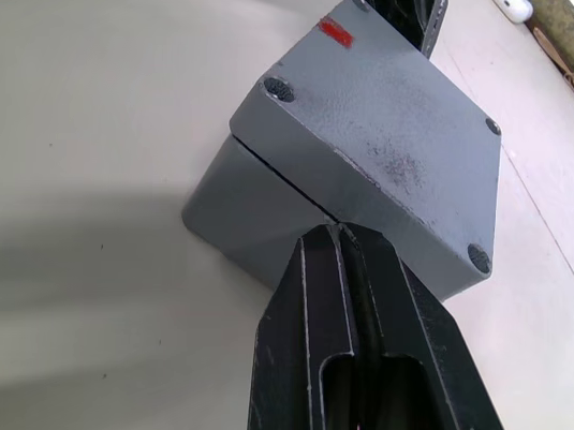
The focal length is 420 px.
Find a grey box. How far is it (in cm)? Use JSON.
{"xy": [245, 216], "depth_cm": 11.8}
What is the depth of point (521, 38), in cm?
47.1
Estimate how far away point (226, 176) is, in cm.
11.1
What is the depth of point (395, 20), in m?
0.163
